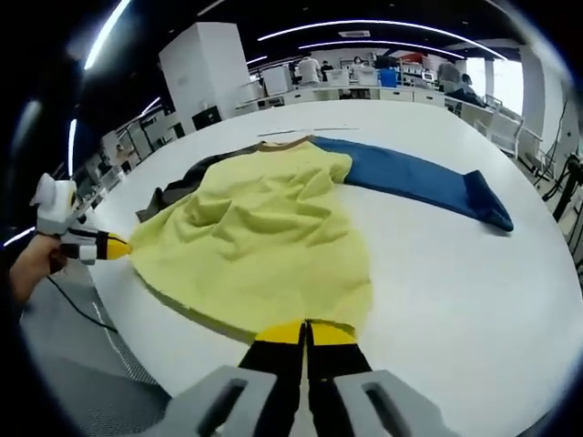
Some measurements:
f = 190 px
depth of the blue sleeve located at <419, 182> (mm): 222
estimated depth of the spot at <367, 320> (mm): 124
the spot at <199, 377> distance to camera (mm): 106
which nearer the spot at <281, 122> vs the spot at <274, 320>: spot at <274, 320>
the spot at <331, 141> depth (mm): 361
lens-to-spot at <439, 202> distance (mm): 190
